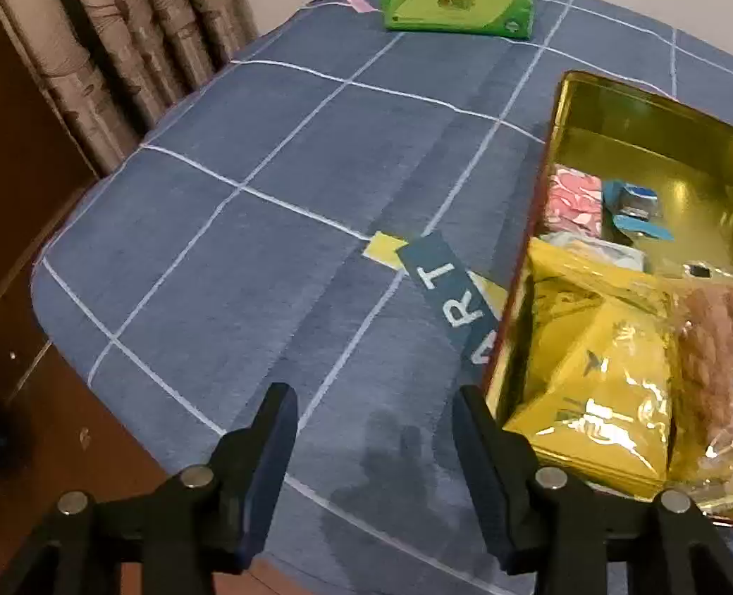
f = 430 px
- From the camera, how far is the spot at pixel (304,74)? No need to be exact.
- About 33 centimeters.
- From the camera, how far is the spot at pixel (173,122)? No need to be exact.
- About 32 centimeters.
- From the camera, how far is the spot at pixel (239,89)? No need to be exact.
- About 33 centimeters.
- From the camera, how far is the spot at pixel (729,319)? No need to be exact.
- About 13 centimeters.
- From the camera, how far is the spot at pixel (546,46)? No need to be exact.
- About 31 centimeters.
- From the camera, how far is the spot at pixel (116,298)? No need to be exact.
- About 24 centimeters.
